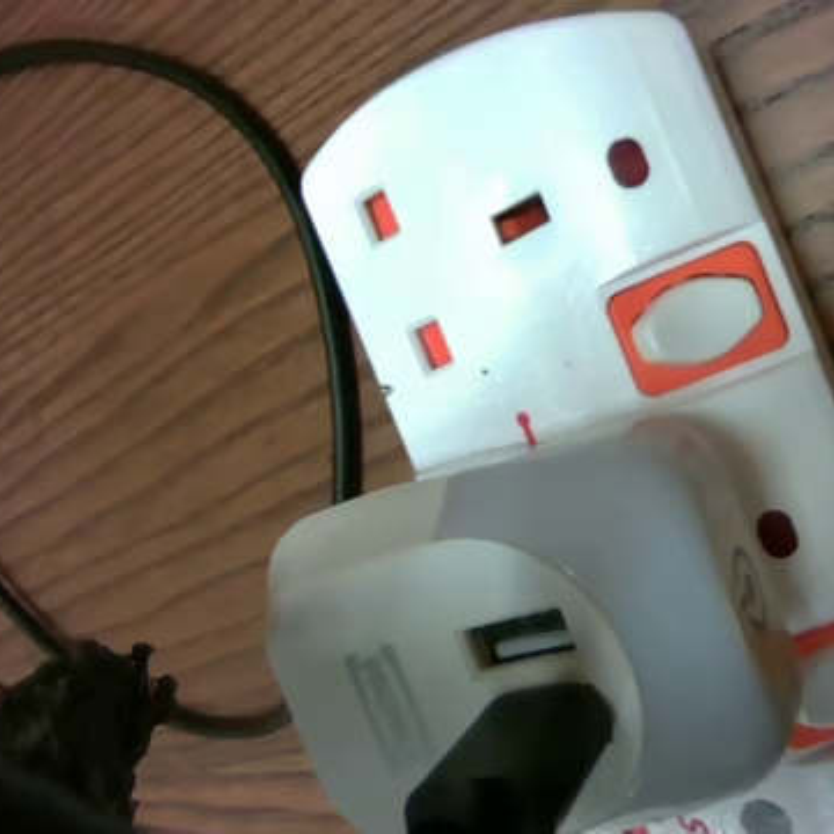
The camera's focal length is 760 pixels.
To turn away from the white plastic power strip, should the wrist camera pan left or right?
Answer: Left.
Where would you grab the white rocker switch, its left or right side, to pull it in toward the middle of the image?
Answer: Left.
From the camera's viewpoint, should the white plastic power strip be moved left or right to close the sideways gap to the white rocker switch?
Answer: Right.
In photo terms, if a rope tied to the charger is pulled leftwards, does the charger move away from the centre or toward the centre?
Answer: Toward the centre.
After a left-right flip of the image, is the white adapter to the right or left of the charger?
Answer: Right.
If the photo were flipped upside down, which of the charger or the white rocker switch would end up nearer the bottom edge?
Answer: The white rocker switch.
